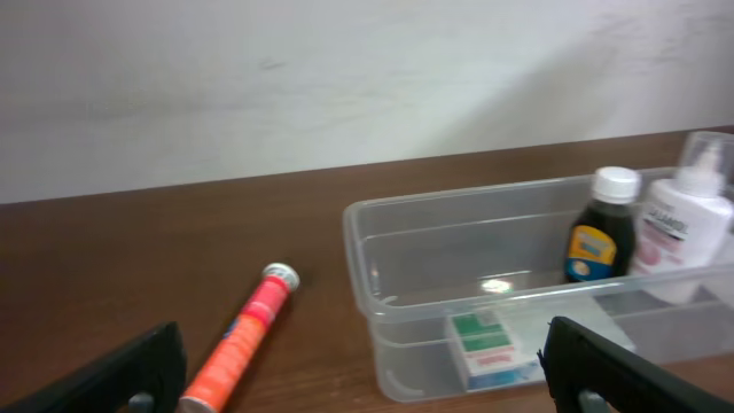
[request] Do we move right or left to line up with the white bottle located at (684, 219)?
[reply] Right
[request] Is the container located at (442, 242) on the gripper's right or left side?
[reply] Right
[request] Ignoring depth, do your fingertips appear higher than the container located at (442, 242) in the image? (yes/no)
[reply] No
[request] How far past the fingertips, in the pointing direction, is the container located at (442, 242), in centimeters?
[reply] 22 cm
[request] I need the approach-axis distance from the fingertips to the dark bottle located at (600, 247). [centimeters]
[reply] 20 cm
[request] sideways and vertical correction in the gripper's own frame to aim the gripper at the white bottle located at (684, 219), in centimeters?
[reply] Right: 25 cm and down: 7 cm
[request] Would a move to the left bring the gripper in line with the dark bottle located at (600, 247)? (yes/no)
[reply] No
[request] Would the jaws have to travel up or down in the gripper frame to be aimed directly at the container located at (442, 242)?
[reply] Down
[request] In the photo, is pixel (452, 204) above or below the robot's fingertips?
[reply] Above
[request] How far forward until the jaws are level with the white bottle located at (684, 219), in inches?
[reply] 7 in
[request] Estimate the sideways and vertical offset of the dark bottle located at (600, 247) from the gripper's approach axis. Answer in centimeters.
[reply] Right: 20 cm and down: 10 cm
